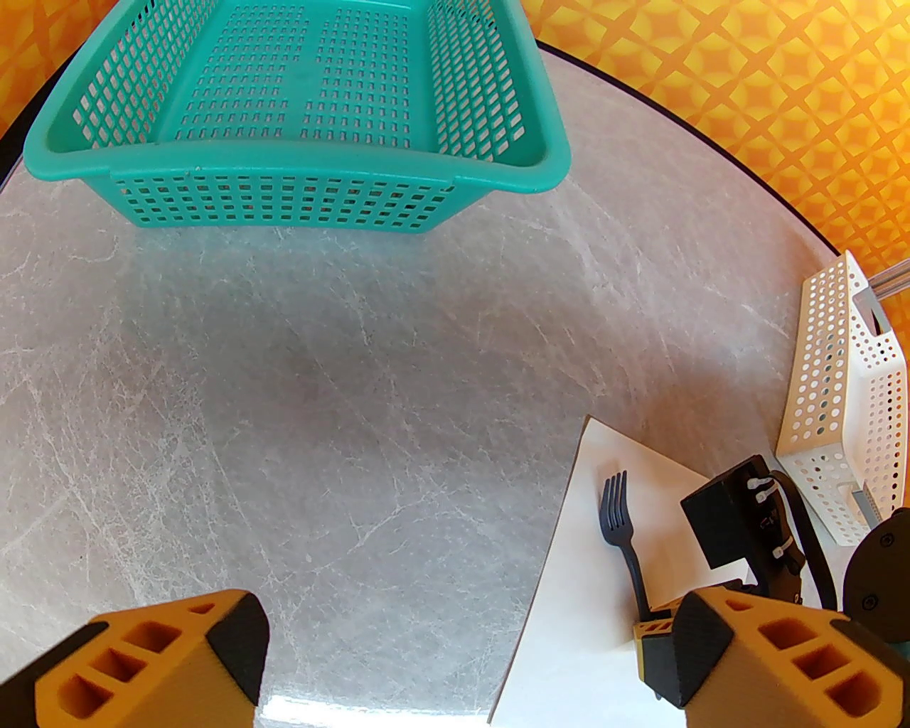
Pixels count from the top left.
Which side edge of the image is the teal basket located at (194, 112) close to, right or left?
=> left
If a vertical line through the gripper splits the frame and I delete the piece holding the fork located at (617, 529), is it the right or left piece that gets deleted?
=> right
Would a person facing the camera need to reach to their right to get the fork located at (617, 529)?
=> no
